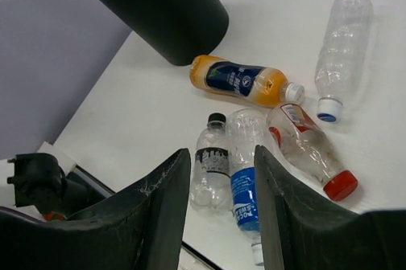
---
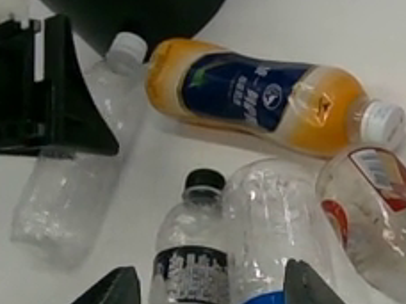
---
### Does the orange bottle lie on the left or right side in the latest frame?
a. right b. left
a. right

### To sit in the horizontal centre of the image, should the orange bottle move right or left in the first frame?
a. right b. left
b. left

